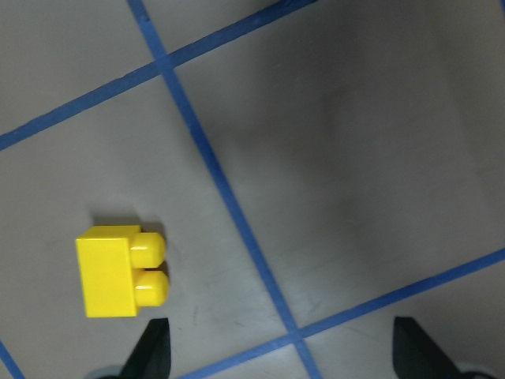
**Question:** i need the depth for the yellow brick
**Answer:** Approx. 261 mm

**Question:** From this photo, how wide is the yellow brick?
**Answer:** Approx. 60 mm

